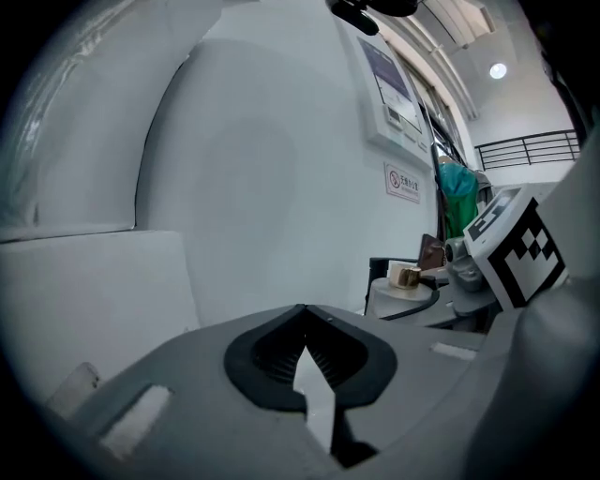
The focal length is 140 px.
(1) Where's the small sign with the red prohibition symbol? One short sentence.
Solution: It's on the wall, below the larger framed panel.
(2) Which sits closer to the camera, the spot at (195, 144) or the spot at (410, 319), in this frame?
Solution: spot at (410, 319)
(3) Which is closer to where the photo was taken from, the spot at (406, 277) or the spot at (220, 177)?
Solution: spot at (406, 277)
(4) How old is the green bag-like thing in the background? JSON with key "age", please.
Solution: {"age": "can't tell from the photo"}
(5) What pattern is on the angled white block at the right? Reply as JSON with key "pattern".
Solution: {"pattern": "black and white blocky squares, like a fiducial marker"}
(6) Would you say the spot at (236, 277) or the spot at (306, 277) is farther from the camera?
Solution: spot at (306, 277)
(7) Find the depth of the spot at (249, 142). Give it in centimetres. Just the number.
Solution: 25.4
